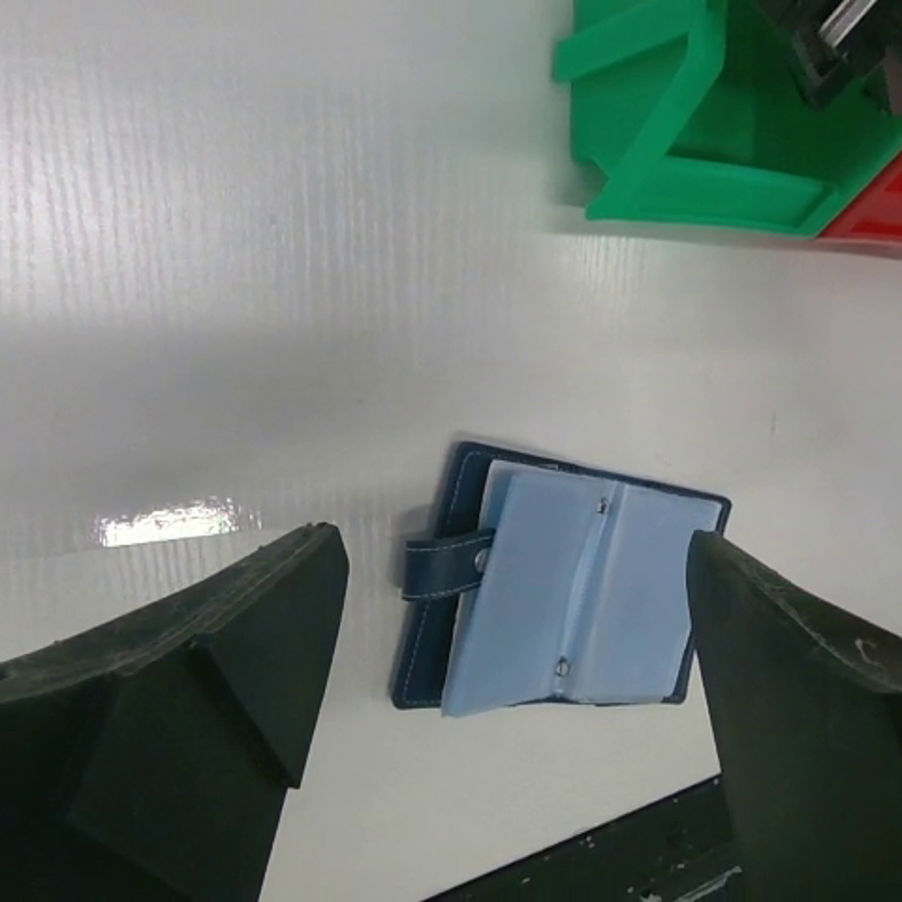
Query: Along the approach vector, what's the offset from the TCP to the holder at (513, 564)?
(A) 6.0cm
(B) 3.8cm
Result: (A) 6.0cm
